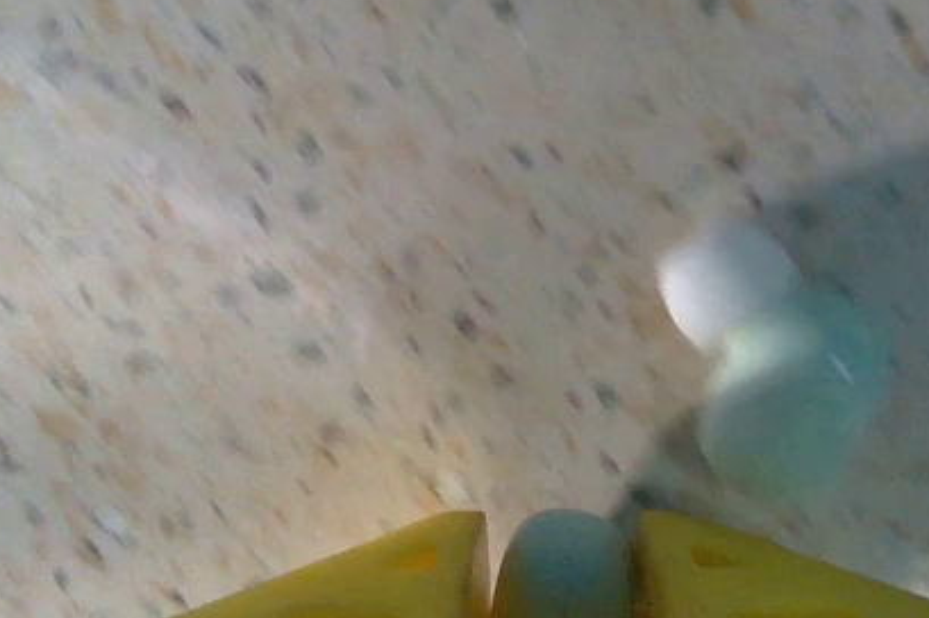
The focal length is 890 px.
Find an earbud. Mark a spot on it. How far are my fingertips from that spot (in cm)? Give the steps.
Where the fingertips would meet: pixel (561, 557), depth ≈ 9.3 cm
Earbud: pixel (564, 607), depth ≈ 8.4 cm
Forward = object depth − fingertip depth = 8.4 − 9.3 = -0.9 cm
Right of the fingertips ≈ 0.0 cm
Down from the fingertips ≈ 0.1 cm
Straight-line distance = √(forward² + right² + down²) = √((-0.9)² + 0.0² + 0.1²) = 0.9 cm
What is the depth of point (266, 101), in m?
0.088
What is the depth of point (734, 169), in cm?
8.6
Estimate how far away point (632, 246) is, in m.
0.089
